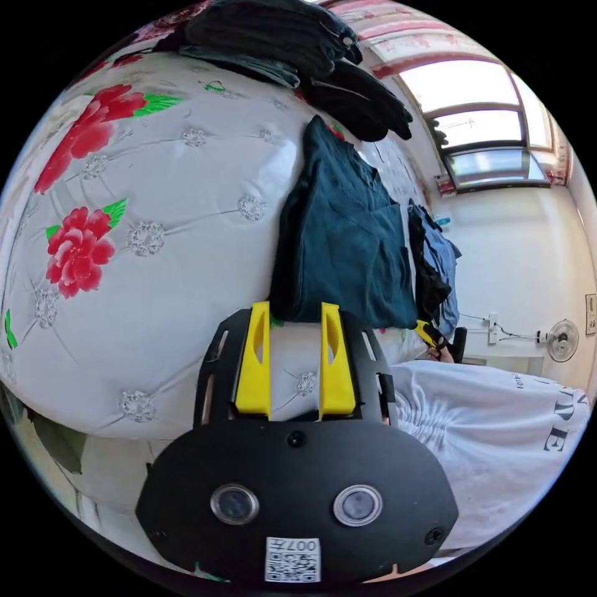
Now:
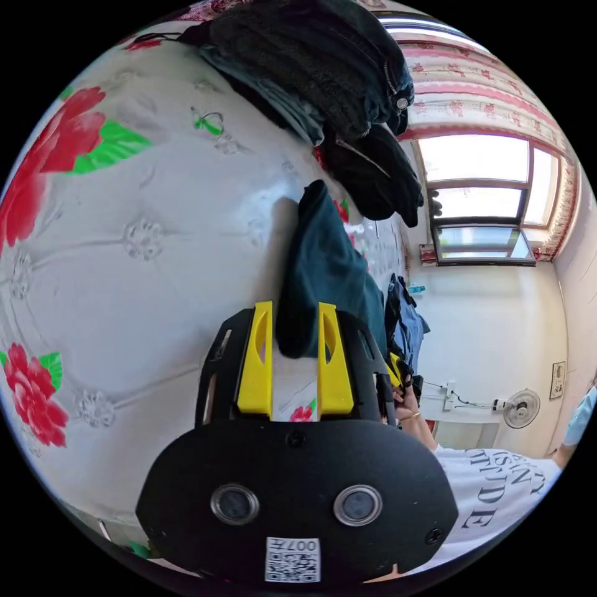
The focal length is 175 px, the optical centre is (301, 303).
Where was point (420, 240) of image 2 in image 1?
[433, 171]
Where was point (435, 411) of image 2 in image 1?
[481, 346]
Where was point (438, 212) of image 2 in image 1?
[444, 142]
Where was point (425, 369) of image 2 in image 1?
[465, 300]
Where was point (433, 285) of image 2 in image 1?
[458, 215]
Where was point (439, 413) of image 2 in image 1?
[485, 347]
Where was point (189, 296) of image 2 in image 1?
[228, 165]
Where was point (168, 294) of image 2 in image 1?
[214, 163]
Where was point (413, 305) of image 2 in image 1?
[439, 230]
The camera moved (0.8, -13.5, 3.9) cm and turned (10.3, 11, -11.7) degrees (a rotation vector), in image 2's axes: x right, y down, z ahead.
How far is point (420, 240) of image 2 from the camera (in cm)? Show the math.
Same point in image 1: (433, 171)
Lens distortion: too large to triangulate
Estimated depth: about 172.8 cm
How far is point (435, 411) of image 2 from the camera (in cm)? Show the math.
Same point in image 1: (481, 346)
Lens distortion: too large to triangulate
Estimated depth: about 127.0 cm
